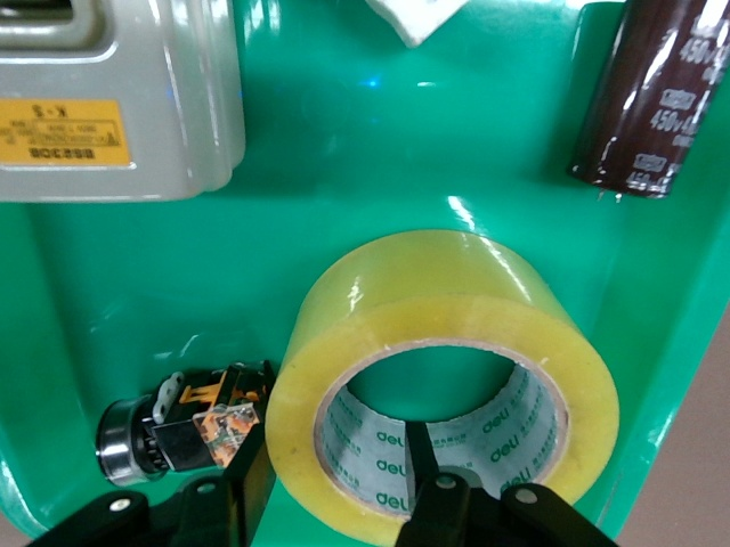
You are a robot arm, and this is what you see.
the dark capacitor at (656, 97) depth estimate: 11 centimeters.
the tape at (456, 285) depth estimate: 12 centimeters.
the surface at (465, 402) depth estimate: 19 centimeters.
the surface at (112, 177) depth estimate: 10 centimeters.
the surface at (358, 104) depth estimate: 14 centimeters.
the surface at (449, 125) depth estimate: 14 centimeters.
